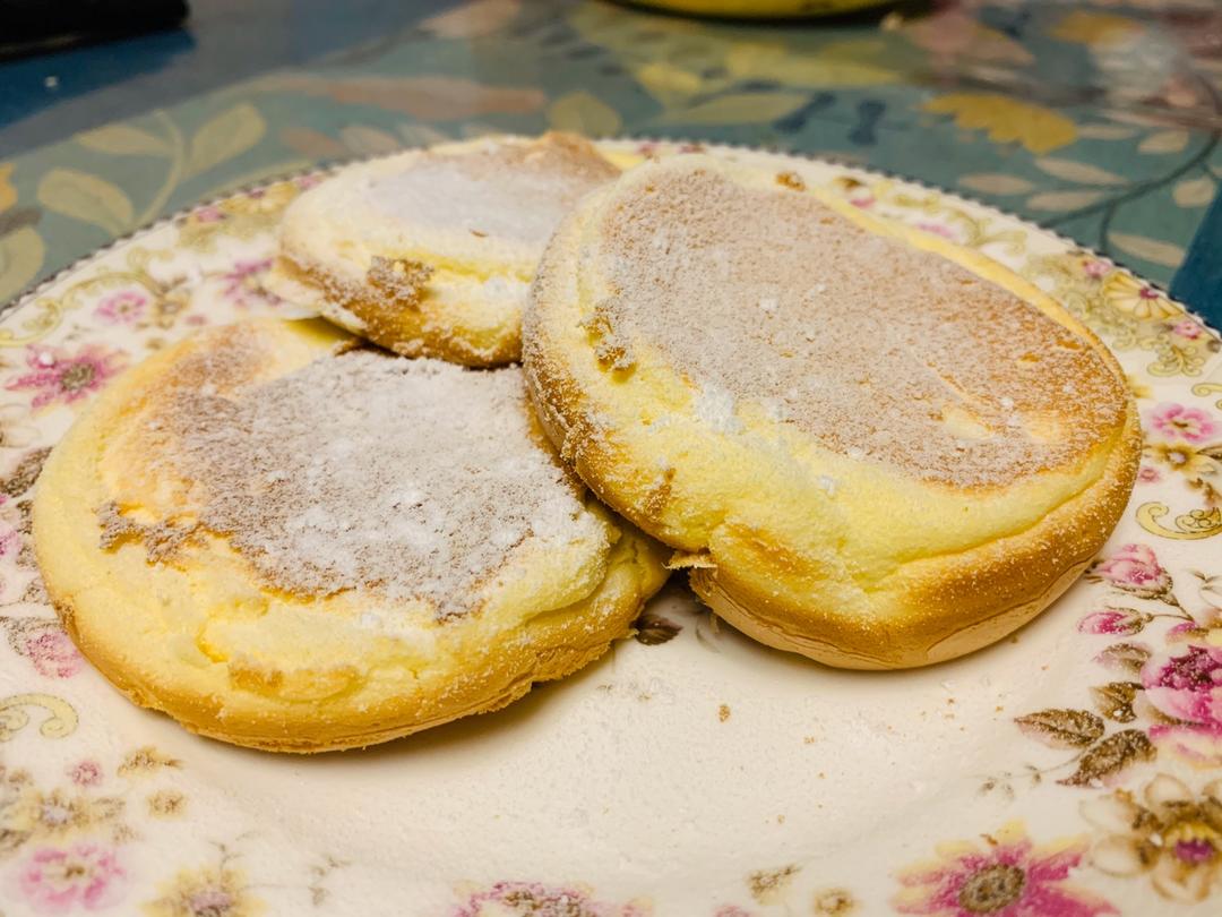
Going straight from the fluffy pancake at column 326, row 541 to the point at column 106, row 528 covers 3.5 cm.
The point at column 898, row 494 and the point at column 774, row 332 sit about 3.6 cm from each other.
In this image, the depth of the fluffy pancake at column 326, row 541 is roughly 22.3 cm.
